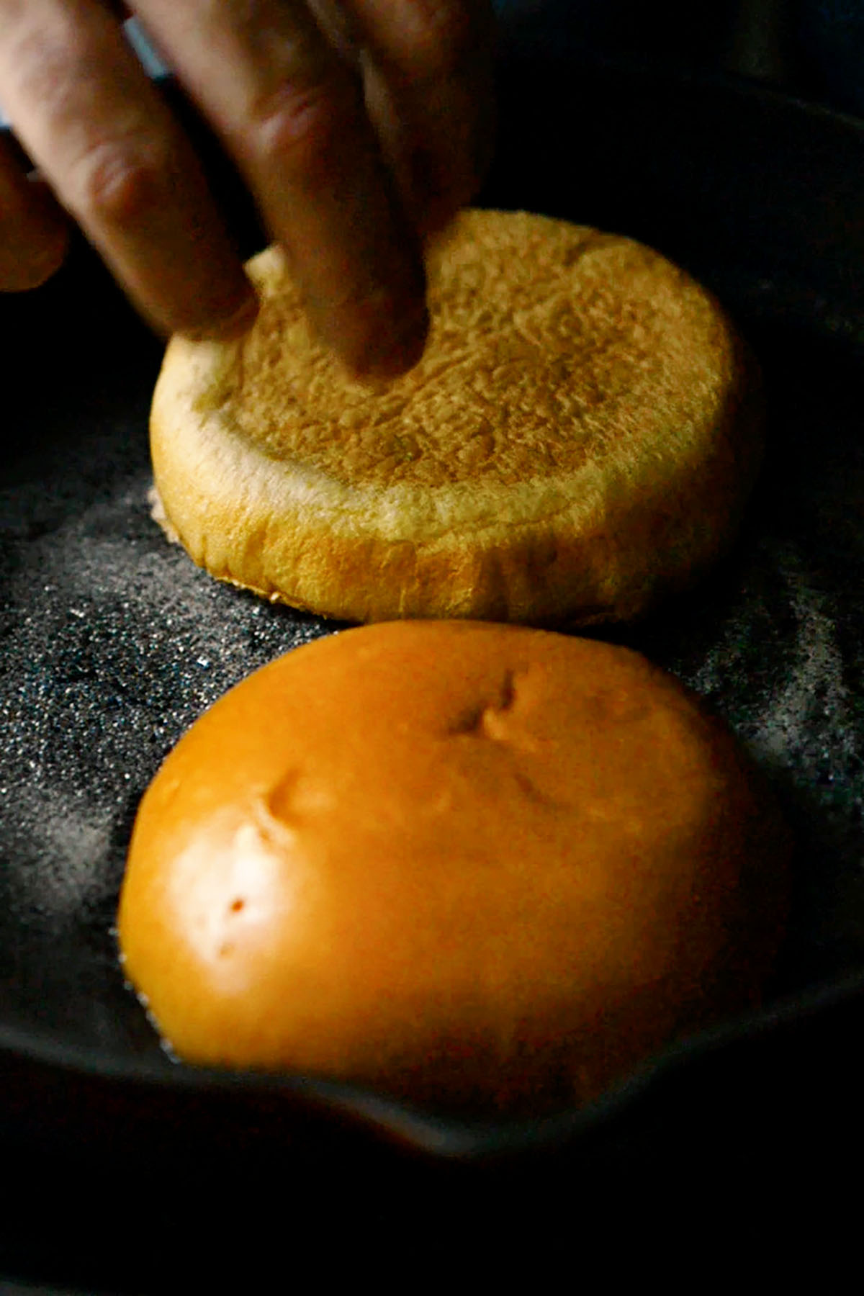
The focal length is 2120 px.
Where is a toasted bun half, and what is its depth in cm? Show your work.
Pixel: (451, 870)
Opposite edges: (124, 885), (783, 855)
Span in the image = sqrt((783 - 124)^2 + (885 - 855)^2) = 660 px
Actual span ≈ 10.3 cm
Distance from the camera = focal length * actual span / span in the image = 2120 * 10.3 / 660 = 33.1 cm
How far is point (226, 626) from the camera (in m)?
0.431
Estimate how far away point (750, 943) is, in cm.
33.8
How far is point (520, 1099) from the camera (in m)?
0.315
